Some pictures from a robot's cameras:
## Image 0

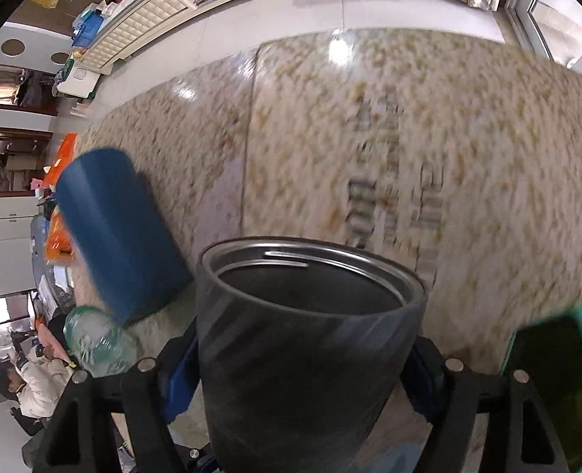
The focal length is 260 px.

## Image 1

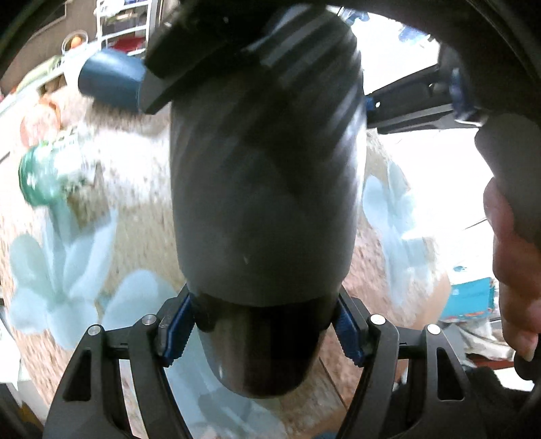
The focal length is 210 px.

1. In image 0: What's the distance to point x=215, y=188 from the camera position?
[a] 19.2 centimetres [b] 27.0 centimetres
[a]
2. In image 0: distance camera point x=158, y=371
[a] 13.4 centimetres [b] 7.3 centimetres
[b]
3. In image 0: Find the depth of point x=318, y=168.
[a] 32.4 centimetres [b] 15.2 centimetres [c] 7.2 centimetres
[b]
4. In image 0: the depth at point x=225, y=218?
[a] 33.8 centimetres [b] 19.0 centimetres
[b]
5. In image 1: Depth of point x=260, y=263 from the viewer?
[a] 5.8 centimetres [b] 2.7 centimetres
[a]
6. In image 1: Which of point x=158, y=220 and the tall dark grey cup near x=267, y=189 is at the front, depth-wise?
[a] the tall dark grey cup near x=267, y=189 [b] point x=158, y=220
[a]
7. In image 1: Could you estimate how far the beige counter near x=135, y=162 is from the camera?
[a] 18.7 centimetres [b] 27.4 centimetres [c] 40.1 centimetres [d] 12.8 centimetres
[a]
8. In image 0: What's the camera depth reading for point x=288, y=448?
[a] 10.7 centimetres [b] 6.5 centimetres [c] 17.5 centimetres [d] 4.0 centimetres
[b]
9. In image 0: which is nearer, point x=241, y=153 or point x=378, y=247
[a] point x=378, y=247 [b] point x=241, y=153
[a]
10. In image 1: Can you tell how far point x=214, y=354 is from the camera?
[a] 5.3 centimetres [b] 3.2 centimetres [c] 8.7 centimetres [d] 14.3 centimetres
[c]
